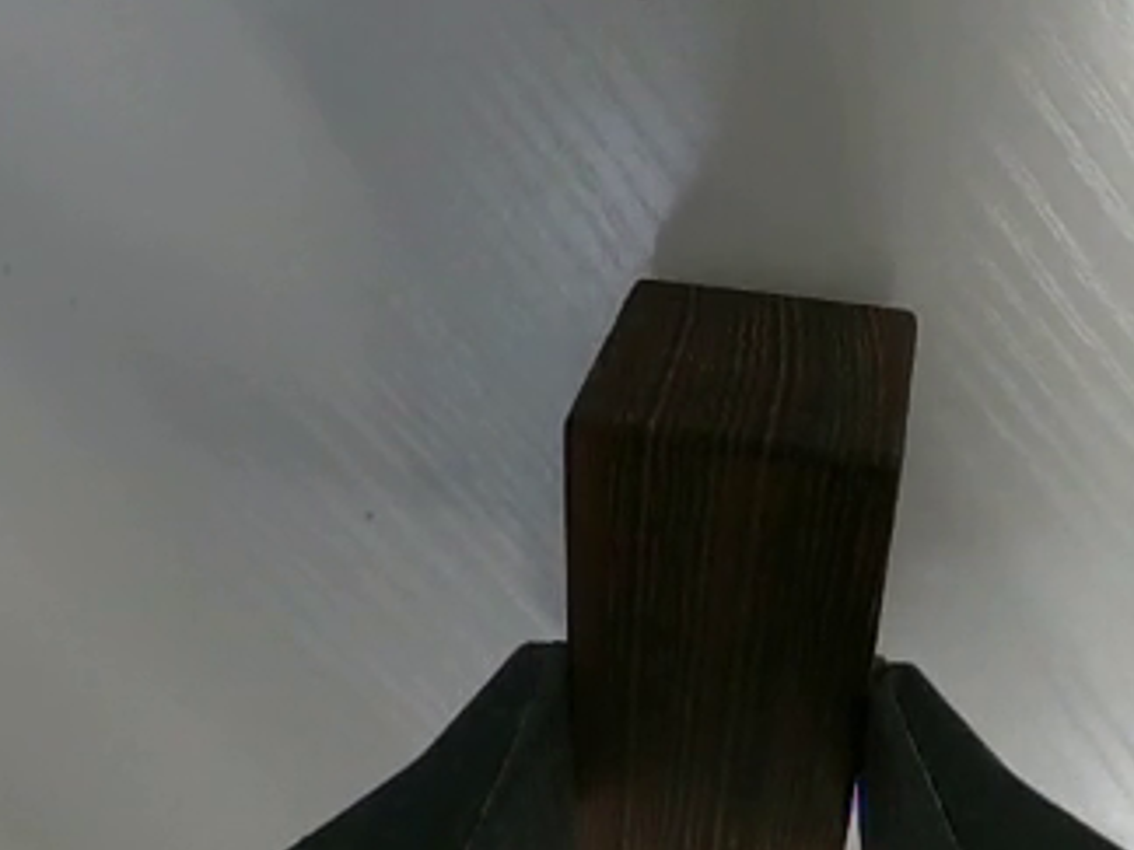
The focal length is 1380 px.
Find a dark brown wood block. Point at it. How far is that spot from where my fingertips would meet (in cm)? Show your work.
Where the fingertips would meet: pixel (713, 689), depth ≈ 14.9 cm
Dark brown wood block: pixel (740, 418), depth ≈ 12.2 cm
Ahead = object depth - fingertip depth = 12.2 - 14.9 = -2.7 cm
Right of the fingertips ≈ 0.3 cm
Down from the fingertips ≈ -2.8 cm
Straight-line distance = sqrt(ahead^2 + right^2 + down^2) = sqrt((-2.7)^2 + 0.3^2 + (-2.8)^2) = 3.9 cm
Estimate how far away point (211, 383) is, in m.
0.16
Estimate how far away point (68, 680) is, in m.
0.19
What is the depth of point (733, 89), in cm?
13.4
